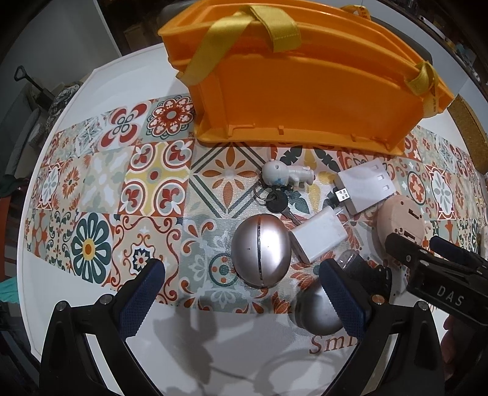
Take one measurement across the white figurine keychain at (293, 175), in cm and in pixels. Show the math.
Real size ~ 5.3 cm
Endpoints: (261, 171), (314, 179)
Size in the image = sqrt((314 - 261)**2 + (179 - 171)**2) = 54 px
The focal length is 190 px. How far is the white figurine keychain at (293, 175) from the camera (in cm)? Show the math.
Depth = focal length * real size / size in the image = 190 * 5.3 / 54 = 18.6 cm
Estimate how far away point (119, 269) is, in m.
0.174
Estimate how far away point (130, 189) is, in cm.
20.1
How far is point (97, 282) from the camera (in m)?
0.169
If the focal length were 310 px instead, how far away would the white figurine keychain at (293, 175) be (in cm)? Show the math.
Depth = focal length * real size / size in the image = 310 * 5.3 / 54 = 30.4 cm
